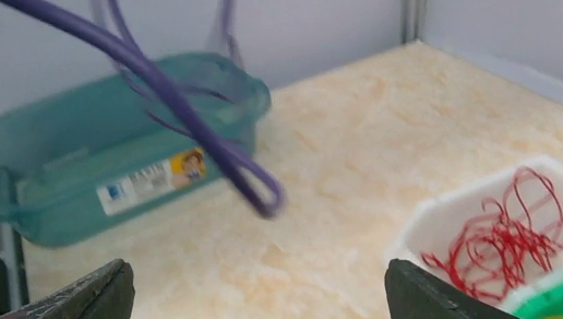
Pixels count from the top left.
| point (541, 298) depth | 32 cm |
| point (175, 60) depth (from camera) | 71 cm |
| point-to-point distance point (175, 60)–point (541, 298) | 57 cm |
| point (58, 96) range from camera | 65 cm |
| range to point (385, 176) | 57 cm |
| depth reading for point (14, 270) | 50 cm |
